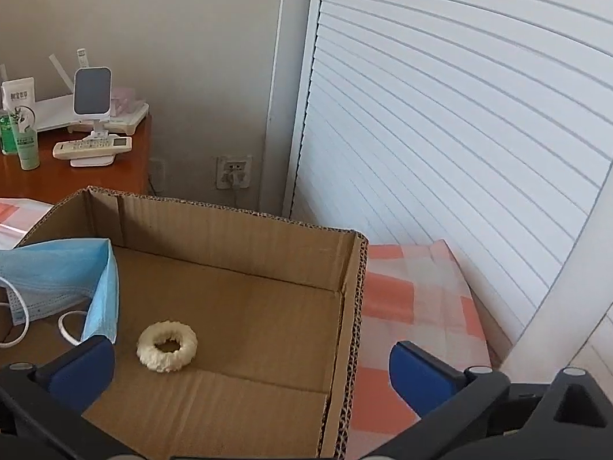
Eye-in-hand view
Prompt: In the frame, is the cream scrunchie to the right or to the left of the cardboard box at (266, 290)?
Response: Left.

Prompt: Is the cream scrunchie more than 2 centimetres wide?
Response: Yep.

